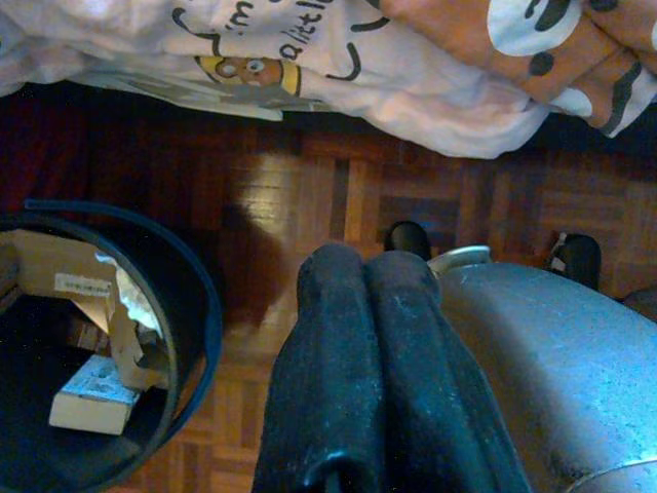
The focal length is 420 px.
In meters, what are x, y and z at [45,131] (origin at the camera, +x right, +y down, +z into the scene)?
(-0.366, -0.147, 0.529)

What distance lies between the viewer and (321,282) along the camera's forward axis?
7.5 centimetres

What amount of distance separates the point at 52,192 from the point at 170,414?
1.162ft

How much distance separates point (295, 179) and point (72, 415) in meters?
0.422

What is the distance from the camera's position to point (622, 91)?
0.806 ft

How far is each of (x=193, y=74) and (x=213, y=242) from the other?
397 millimetres

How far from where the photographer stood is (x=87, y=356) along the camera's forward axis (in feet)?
1.919

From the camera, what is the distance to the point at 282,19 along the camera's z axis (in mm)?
237

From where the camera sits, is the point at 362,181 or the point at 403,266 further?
the point at 362,181

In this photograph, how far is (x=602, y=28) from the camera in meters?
0.209

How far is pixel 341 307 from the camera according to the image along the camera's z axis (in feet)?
0.221

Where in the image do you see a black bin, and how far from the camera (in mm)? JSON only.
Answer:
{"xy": [199, 307], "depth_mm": 484}

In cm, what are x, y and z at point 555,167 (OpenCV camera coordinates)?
(33.6, -11.6, 61.3)

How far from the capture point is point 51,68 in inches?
11.83

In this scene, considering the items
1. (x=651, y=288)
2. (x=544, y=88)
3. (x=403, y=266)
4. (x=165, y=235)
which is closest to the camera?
(x=403, y=266)

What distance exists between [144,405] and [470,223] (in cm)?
52.0

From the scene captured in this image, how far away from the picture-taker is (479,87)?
253 mm

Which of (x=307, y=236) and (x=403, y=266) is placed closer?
(x=403, y=266)
